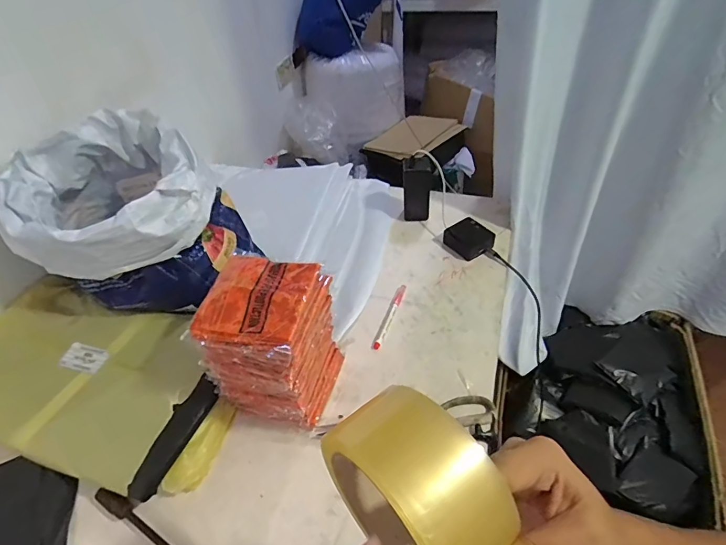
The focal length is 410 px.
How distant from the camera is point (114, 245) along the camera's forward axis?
56.0 cm

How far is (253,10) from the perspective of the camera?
1.260 meters

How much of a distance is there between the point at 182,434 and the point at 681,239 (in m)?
1.080

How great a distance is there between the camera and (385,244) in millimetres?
850

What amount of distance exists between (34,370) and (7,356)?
0.173ft

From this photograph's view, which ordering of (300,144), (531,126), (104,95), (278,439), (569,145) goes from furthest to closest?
(300,144)
(104,95)
(569,145)
(531,126)
(278,439)

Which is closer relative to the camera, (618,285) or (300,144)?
(618,285)

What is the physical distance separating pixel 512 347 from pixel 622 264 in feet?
1.169

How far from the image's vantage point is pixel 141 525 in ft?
1.706

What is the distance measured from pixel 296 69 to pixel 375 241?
1.023 meters

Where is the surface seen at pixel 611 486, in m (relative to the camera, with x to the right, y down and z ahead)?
(0.529, 0.454, 0.876)

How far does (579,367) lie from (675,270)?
34.2 cm

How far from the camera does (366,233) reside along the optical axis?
2.869 feet

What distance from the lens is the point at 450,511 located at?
0.179 m

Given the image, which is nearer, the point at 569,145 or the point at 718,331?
the point at 569,145

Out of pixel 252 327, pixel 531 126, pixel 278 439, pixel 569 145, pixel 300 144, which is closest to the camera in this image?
pixel 252 327

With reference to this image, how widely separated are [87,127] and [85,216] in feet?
0.659

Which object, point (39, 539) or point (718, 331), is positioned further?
point (718, 331)

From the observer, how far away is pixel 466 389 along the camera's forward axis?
2.038 ft

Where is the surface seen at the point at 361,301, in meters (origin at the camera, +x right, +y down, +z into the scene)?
(-0.002, 0.053, 0.757)

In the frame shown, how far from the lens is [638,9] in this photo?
25.53 inches

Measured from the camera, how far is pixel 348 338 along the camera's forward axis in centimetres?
70.2

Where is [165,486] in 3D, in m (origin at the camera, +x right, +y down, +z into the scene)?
(-0.260, 0.282, 0.542)
